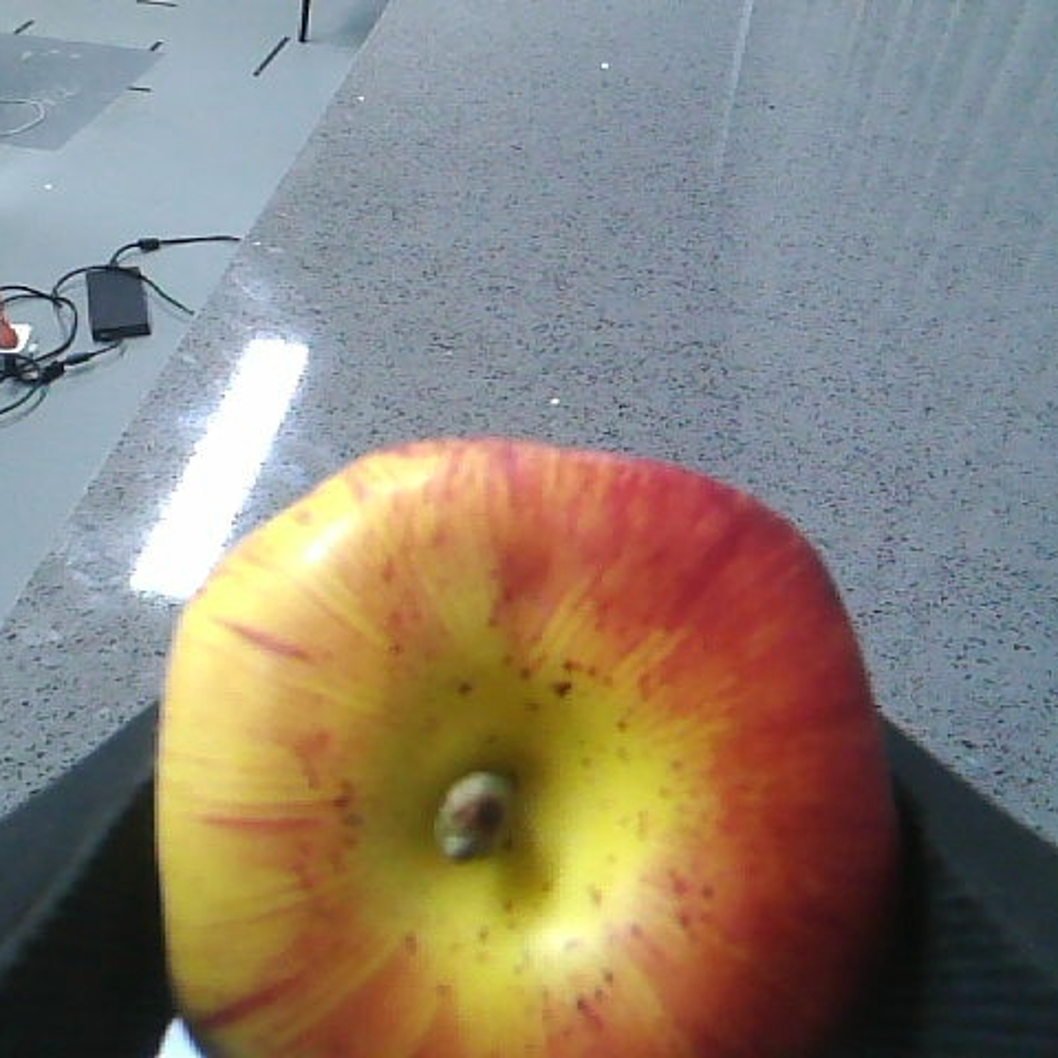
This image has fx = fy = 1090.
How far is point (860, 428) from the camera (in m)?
0.501
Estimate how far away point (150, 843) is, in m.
0.091
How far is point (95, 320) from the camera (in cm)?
199.3
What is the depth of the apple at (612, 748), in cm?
9.1
